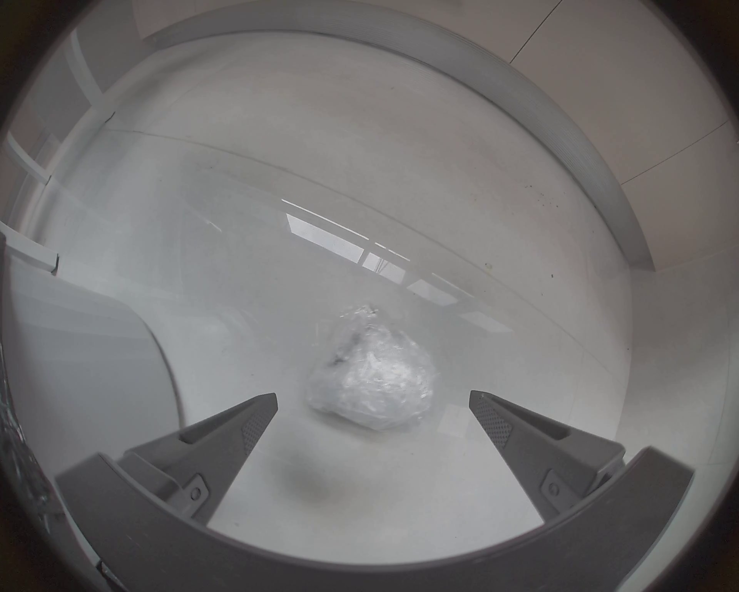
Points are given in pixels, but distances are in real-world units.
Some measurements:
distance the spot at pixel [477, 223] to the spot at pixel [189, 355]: 314 millimetres
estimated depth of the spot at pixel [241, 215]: 152 millimetres
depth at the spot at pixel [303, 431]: 136 millimetres
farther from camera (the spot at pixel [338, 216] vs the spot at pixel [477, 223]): The spot at pixel [477, 223]
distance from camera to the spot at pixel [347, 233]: 170 millimetres
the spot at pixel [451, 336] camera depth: 176 millimetres
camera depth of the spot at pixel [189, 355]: 125 millimetres
